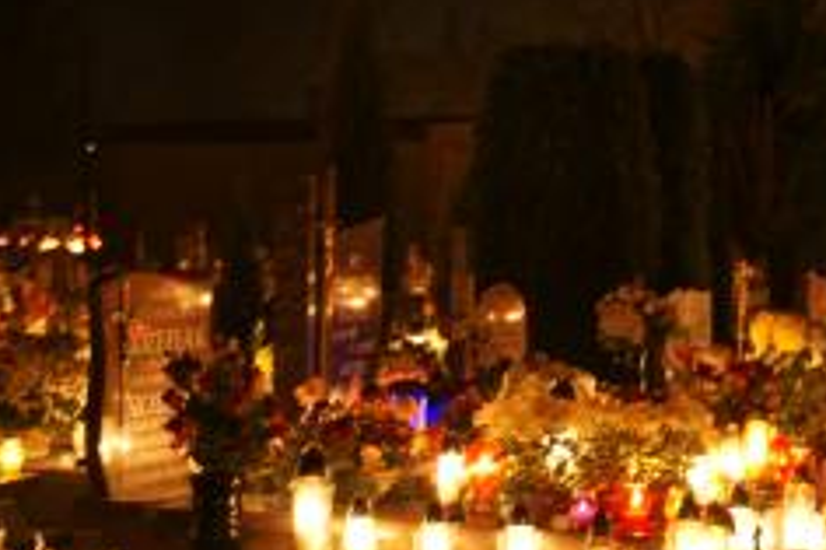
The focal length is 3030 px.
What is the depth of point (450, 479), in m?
9.604
